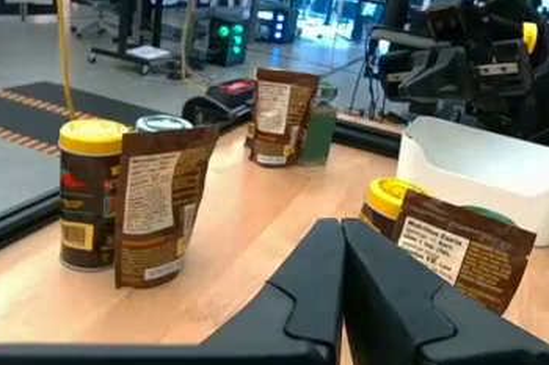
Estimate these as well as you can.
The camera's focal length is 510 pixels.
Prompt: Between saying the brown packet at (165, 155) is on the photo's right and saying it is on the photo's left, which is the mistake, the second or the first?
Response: the first

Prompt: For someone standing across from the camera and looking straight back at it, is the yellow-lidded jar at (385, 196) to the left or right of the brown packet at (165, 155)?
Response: left

